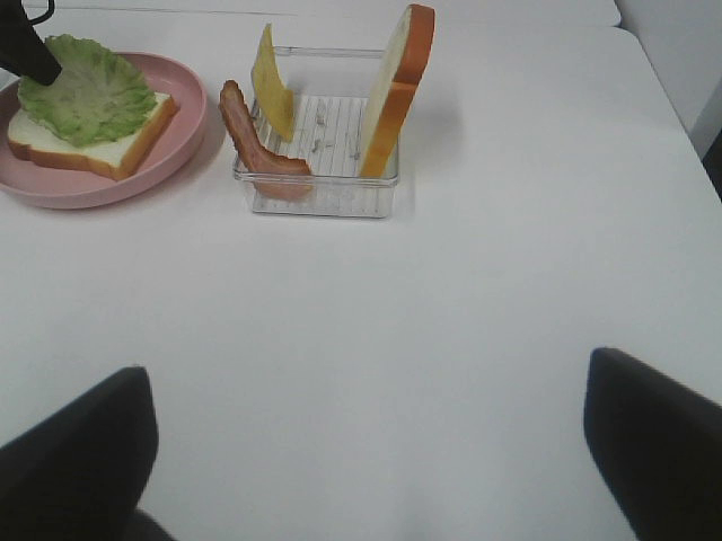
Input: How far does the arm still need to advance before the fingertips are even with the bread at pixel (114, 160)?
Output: I'd say 38.7 centimeters.
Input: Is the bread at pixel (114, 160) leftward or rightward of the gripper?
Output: Left, that's it.
